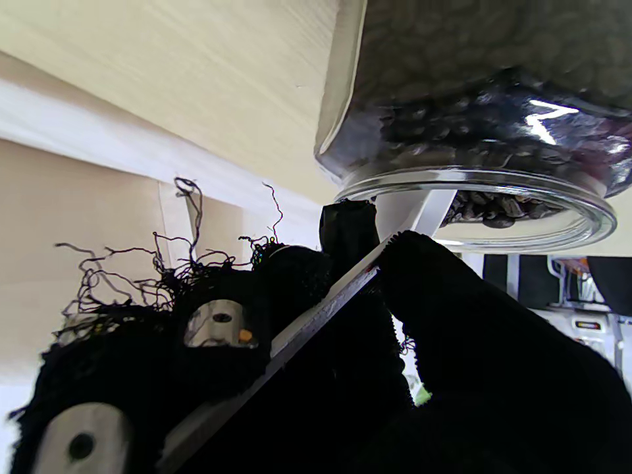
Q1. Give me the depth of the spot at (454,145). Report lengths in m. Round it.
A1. approximately 0.11 m

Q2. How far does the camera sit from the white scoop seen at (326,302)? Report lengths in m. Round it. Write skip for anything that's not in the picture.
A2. approximately 0.09 m

